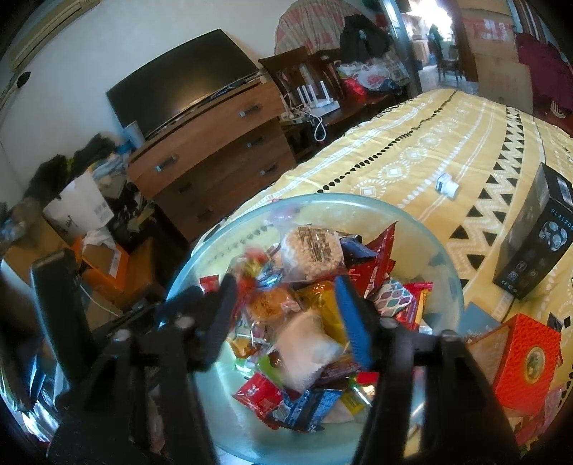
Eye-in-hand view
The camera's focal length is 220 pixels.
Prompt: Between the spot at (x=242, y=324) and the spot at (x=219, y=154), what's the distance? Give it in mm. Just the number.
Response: 980

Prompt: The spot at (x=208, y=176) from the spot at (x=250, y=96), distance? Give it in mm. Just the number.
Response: 458

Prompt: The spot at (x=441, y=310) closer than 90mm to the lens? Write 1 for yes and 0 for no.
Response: 0

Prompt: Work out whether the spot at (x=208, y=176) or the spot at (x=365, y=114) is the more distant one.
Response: spot at (x=365, y=114)

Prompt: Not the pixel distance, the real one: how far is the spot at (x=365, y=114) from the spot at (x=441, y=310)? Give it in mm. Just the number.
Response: 1488

